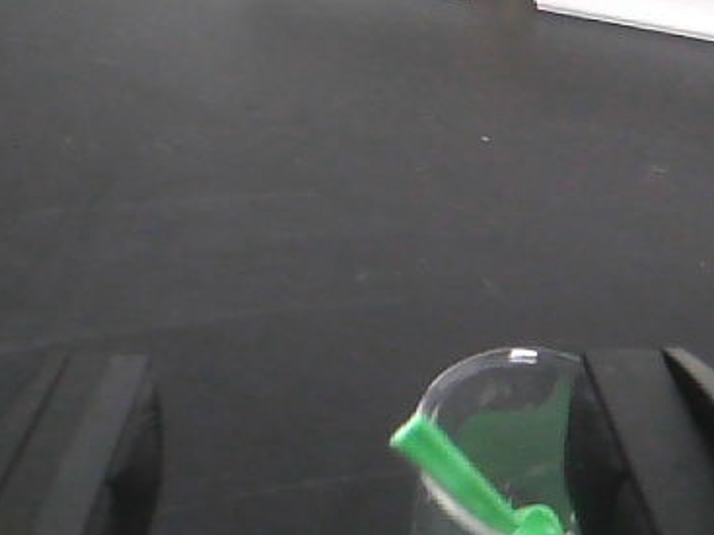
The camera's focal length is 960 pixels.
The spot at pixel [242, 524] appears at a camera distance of 0.242 m.
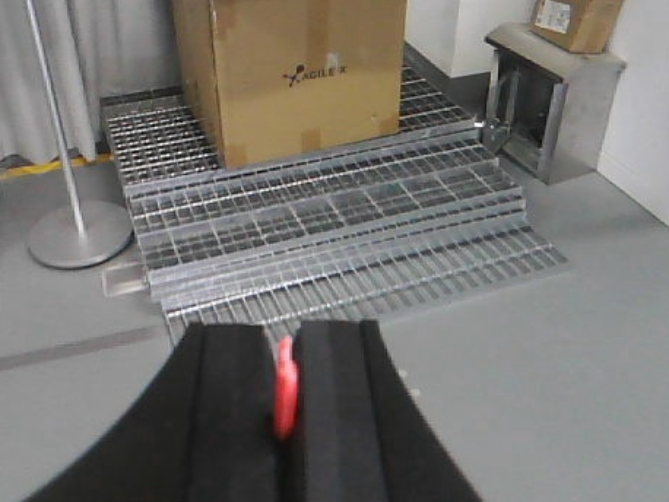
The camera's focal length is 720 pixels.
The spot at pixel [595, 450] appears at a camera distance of 1.391 m.
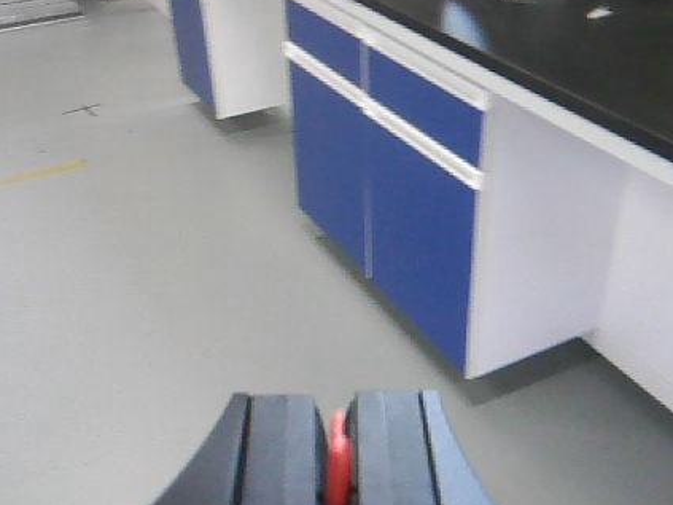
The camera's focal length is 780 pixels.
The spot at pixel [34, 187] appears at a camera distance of 2.374 m.
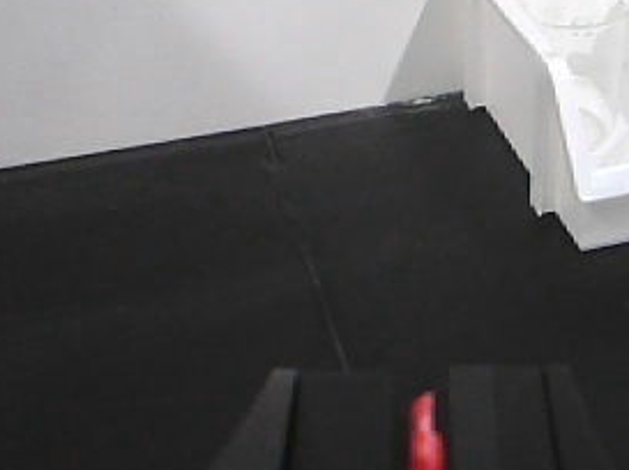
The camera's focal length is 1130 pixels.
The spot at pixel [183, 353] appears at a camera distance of 0.616 m.
